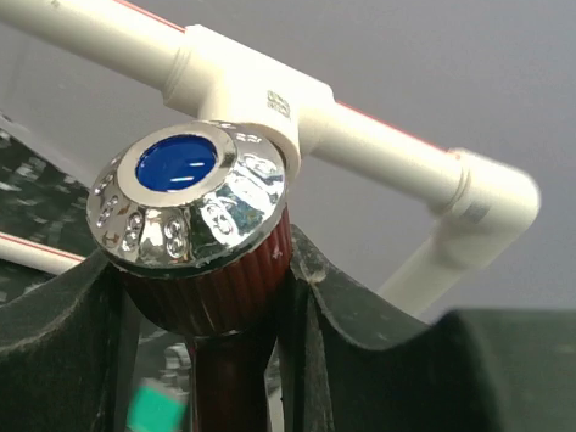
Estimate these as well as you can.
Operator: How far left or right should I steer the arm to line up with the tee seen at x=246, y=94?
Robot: 0.012 meters to the right.
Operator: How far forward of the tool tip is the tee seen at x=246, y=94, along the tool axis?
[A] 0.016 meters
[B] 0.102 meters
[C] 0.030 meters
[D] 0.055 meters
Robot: [D]
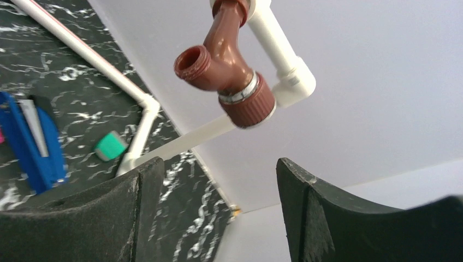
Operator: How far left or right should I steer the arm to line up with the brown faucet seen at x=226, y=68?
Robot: 0.005 meters to the right.
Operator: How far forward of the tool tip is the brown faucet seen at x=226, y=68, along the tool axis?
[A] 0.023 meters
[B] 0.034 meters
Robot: [B]
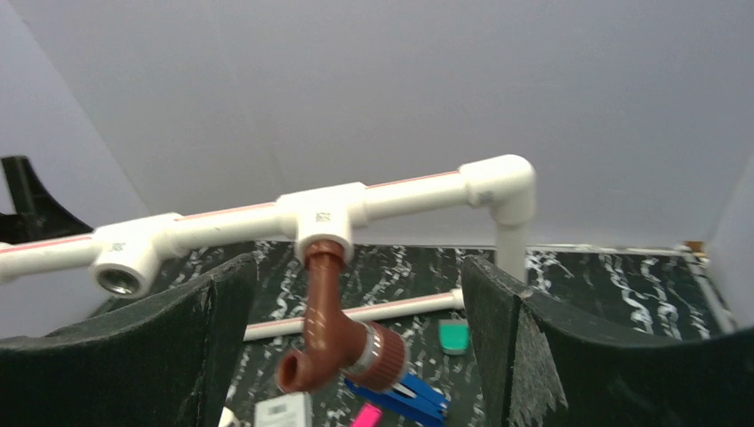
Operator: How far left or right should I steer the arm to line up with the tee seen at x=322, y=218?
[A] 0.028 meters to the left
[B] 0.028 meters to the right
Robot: [A]
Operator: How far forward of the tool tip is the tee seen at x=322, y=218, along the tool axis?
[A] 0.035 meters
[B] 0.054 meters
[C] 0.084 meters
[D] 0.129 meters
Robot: [C]
